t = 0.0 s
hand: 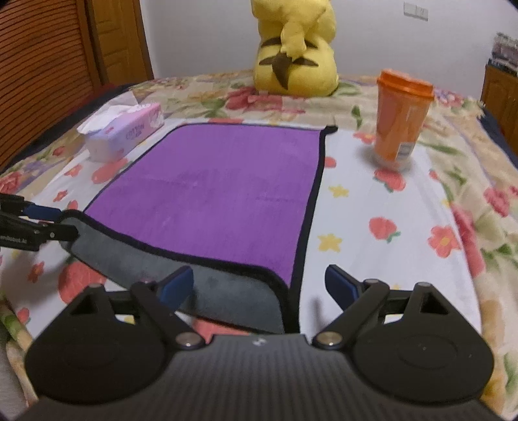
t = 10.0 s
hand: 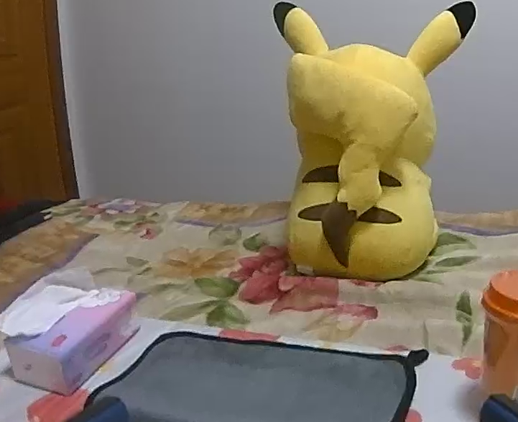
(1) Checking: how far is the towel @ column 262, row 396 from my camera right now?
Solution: Around 50.3 cm.
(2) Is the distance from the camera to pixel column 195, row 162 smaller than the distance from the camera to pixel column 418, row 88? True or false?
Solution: False.
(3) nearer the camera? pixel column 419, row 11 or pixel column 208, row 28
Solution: Pixel column 419, row 11.
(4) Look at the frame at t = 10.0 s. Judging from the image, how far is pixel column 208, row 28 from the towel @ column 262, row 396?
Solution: Around 160.8 cm.
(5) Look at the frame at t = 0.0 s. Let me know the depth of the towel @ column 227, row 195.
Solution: Around 28.0 cm.
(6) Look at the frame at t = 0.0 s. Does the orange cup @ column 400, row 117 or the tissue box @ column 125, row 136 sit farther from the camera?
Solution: The tissue box.
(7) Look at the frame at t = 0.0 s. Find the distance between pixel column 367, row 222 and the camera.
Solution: Around 24.1 cm.
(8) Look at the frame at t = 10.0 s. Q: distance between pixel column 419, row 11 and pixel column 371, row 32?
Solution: Around 17.5 cm.
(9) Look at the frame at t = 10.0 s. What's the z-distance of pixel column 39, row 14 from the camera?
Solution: Around 190.4 cm.
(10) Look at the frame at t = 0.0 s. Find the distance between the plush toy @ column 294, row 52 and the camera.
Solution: Around 48.6 cm.
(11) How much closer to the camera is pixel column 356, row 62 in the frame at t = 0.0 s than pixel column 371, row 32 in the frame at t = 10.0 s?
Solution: 43.5 cm.
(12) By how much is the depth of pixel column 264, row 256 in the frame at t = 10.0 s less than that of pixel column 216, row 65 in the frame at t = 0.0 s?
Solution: 59.0 cm.
